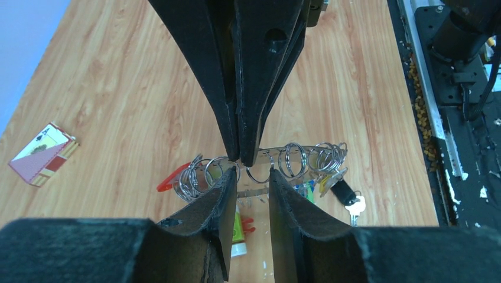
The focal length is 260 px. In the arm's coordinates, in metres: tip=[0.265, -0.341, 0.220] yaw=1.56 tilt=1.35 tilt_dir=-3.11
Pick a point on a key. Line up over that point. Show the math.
Key: pixel (355, 209)
Spot straight below the gripper: (252, 173)
Gap right in the picture ≈ 0.096 m
Gap up in the picture ≈ 0.019 m, after correcting for the viewing angle (in raw pixels, the point is below the landing spot)
Picture right, in the arm's axes = (cos(yaw), sin(yaw)) = (cos(1.56), sin(1.56)) = (0.011, 1.000)
Picture up, in the arm's axes = (-sin(yaw), cos(yaw)) = (-1.000, 0.011)
Move = gap right · picture right + gap up · picture up = 0.096 · (0.011, 1.000) + 0.019 · (-1.000, 0.011) = (-0.018, 0.096) m
Goal = tip + move = (0.265, -0.341) + (-0.018, 0.096) = (0.247, -0.245) m
Distance to move = √((-0.018)² + 0.096²) = 0.098 m
Lined up to begin with (within 0.02 m)? 0.098 ≥ 0.02, so no
